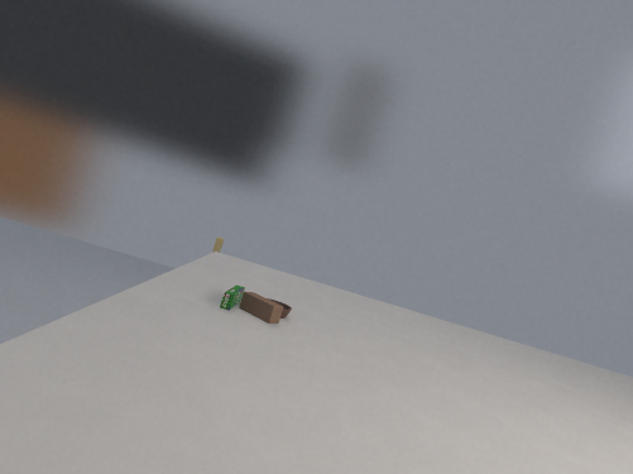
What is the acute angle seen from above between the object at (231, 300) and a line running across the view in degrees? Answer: 88°
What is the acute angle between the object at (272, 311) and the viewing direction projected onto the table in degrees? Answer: 52°
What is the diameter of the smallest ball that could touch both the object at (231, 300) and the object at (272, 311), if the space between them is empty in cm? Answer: 0.7 cm
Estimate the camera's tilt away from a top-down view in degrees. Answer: 88°
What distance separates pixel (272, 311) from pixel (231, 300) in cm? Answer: 5.7 cm
